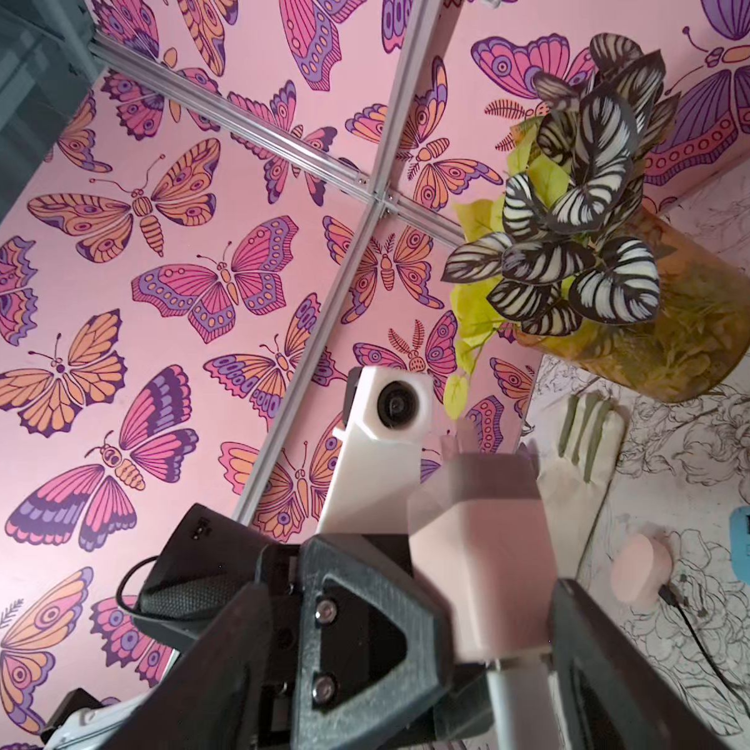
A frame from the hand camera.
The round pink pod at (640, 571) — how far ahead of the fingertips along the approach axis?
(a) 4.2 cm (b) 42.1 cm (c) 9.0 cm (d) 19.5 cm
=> d
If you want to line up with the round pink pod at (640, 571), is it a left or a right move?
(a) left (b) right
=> b
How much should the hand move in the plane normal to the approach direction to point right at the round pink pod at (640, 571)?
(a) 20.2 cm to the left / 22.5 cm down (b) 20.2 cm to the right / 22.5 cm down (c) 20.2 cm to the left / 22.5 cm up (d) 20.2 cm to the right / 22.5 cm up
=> b
